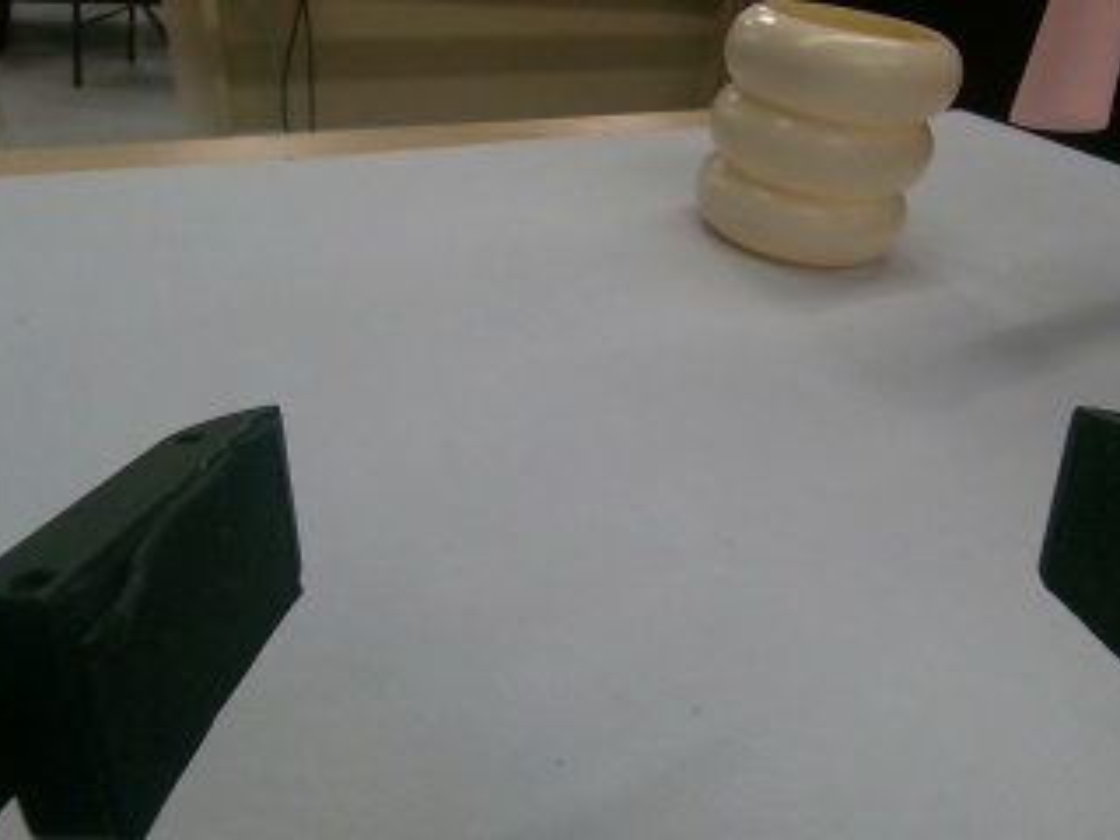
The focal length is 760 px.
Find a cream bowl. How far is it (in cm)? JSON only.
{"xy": [848, 64], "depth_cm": 30.0}
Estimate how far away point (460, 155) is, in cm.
41.9
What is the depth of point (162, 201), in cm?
33.0
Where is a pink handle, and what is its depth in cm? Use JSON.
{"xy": [1065, 96], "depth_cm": 26.0}
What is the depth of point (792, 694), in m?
0.168
